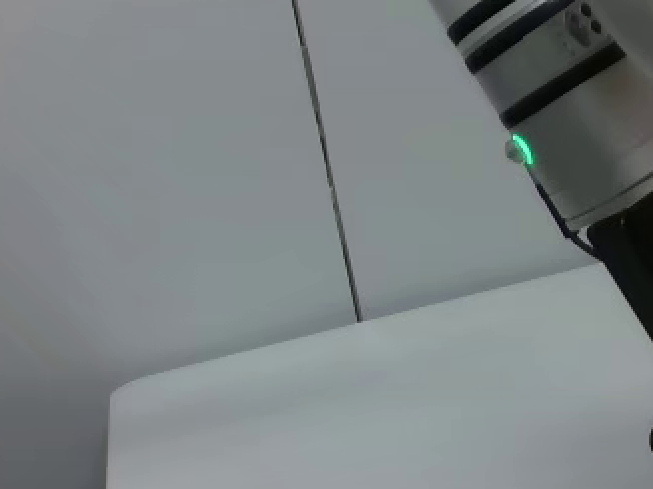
### Compute the depth of pixel (72, 306) in camera coordinates. I need it in cm. Just the number.
88.3

### What's the distance from my viewpoint to pixel (358, 210)? I need it in cm. Just the number.
91.4

### What distance separates pixel (506, 222) from the camera? I need it in cm. Just the number.
92.9

